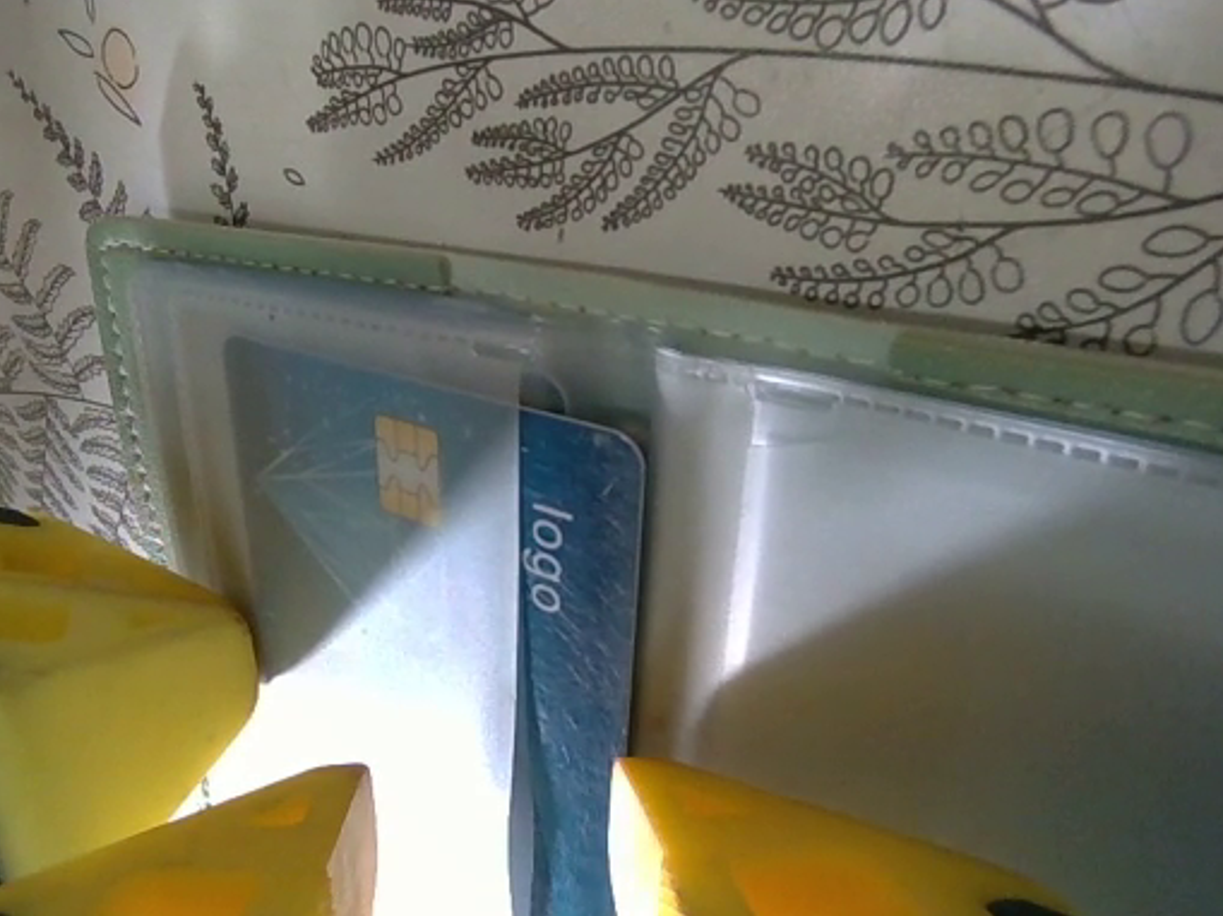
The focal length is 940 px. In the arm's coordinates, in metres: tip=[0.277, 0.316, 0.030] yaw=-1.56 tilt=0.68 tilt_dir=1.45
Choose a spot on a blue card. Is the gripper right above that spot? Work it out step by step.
Blue card: at (580, 595)
Going straight down, the gripper lands at: (573, 735)
Gap right in the picture ~ 0.001 m
Gap up in the picture ~ 0.018 m
Picture right, in the arm's axes = (cos(yaw), sin(yaw)) = (cos(-1.56), sin(-1.56)) = (0.011, -1.000)
Picture up, in the arm's axes = (-sin(yaw), cos(yaw)) = (1.000, 0.011)
Move = gap right * picture right + gap up * picture up = 0.001 * (0.011, -1.000) + 0.018 * (1.000, 0.011) = (0.018, -0.001) m
Target = tip + move = (0.277, 0.316) + (0.018, -0.001) = (0.295, 0.315) m
Distance to move = sqrt(0.018**2 + (-0.001)**2) = 0.018 m
Lined up (within 0.02 m)? 0.018 < 0.02, so yes
